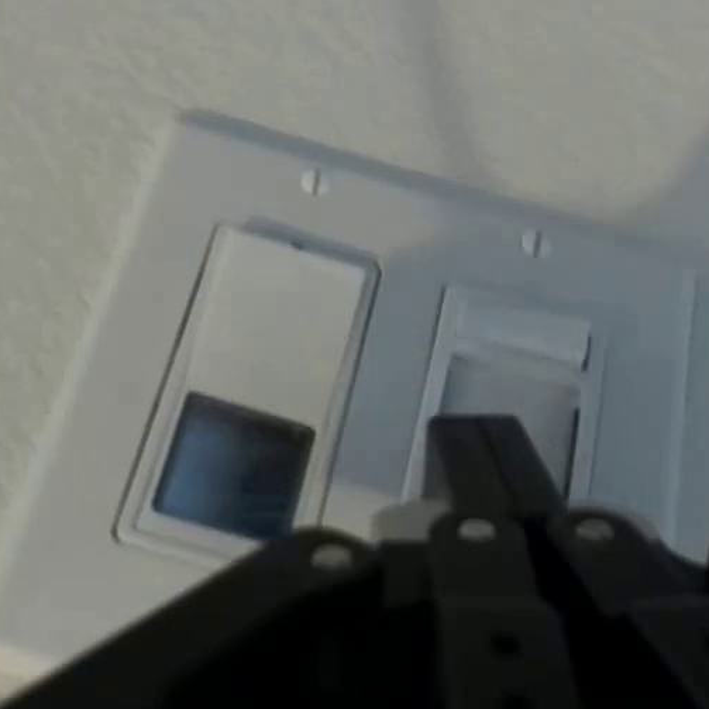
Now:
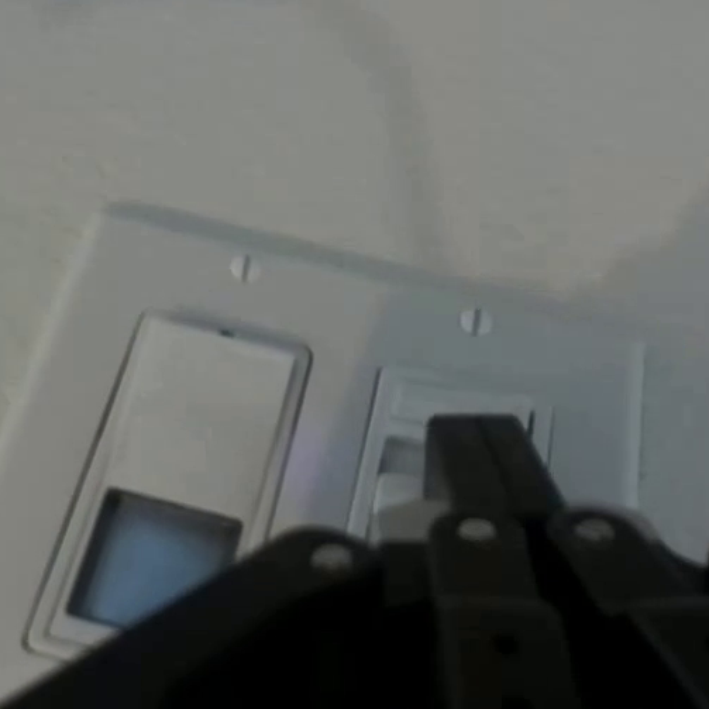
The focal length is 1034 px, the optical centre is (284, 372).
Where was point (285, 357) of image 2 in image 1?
[355, 272]
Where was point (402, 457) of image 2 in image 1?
[466, 374]
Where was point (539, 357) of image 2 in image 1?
[597, 282]
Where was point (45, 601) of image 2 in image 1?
[132, 496]
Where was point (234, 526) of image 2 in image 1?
[307, 433]
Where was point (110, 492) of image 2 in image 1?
[191, 397]
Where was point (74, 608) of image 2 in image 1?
[158, 504]
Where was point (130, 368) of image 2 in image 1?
[206, 277]
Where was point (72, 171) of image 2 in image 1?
[144, 76]
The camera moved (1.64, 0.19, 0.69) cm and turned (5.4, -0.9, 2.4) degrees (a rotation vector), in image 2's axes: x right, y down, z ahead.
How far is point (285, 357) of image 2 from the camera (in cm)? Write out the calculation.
Same point in image 1: (355, 272)
Lens distortion: small
With the camera's turn undone = (355, 272) rotated by (-5.4, 0.9, -2.4) degrees = (369, 366)
Shift in x = 369 - 285 = 84 px
Pixels from centre = 369 - 284 = 85 px
Depth = (focal length · move right - pixels from centre · move ahead) / shift = (1034 · 1.64 - 85 · 0.69) / 84 = (1695.76 - 58.65) / 84 = 1637.11 / 84 = 19.5 cm
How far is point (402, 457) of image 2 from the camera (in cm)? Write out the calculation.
Same point in image 1: (466, 374)
Lens distortion: small
With the camera's turn undone = (466, 374) rotated by (-5.4, 0.9, -2.4) degrees = (486, 464)
Shift in x = 486 - 402 = 84 px
Pixels from centre = 486 - 284 = 202 px
Depth = (focal length · move right - pixels from centre · move ahead) / shift = (1034 · 1.64 - 202 · 0.69) / 84 = (1695.76 - 139.38) / 84 = 1556.38 / 84 = 18.5 cm
